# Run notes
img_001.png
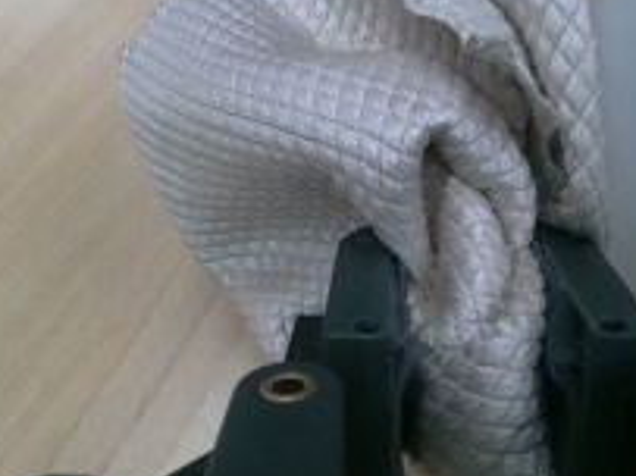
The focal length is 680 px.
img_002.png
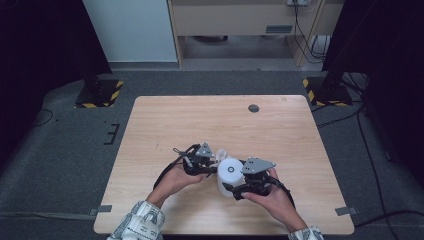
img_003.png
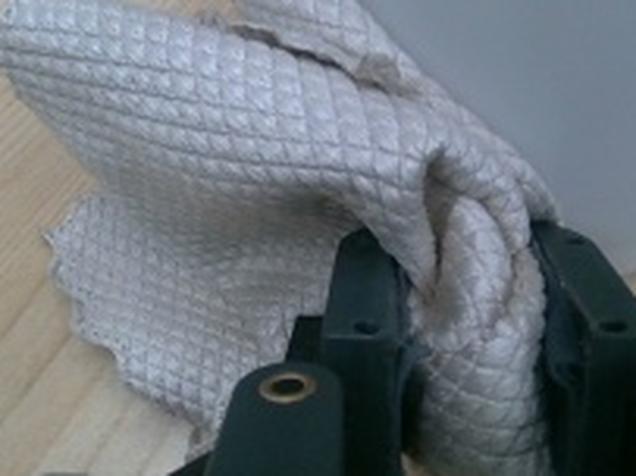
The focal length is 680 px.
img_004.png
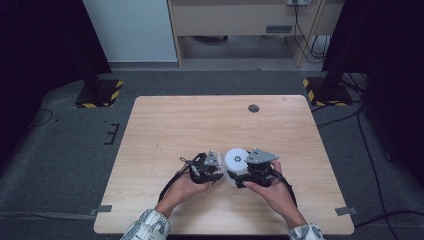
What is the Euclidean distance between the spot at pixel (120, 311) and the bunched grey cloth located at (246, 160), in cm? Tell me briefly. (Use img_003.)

Approximately 5.3 cm.

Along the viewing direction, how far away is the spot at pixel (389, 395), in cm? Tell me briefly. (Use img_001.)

About 7.5 cm.

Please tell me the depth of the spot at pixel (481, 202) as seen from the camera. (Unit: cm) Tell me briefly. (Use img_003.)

8.4 cm from the camera.

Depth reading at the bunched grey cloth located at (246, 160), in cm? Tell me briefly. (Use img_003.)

It's roughly 8.4 cm from the lens.

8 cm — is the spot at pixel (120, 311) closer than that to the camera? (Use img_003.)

No

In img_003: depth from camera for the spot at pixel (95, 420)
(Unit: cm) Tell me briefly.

Estimated at 13.3 cm.

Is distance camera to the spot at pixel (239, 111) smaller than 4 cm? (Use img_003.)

No

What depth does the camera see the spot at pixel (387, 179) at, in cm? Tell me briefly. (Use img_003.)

Somewhere near 7.7 cm.

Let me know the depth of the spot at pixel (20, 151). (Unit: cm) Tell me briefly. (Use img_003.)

Depth: 15.8 cm.

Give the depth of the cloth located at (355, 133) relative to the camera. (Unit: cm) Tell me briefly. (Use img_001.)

Its depth is about 8.7 cm.

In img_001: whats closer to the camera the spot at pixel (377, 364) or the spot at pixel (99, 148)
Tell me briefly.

The spot at pixel (377, 364) is closer.

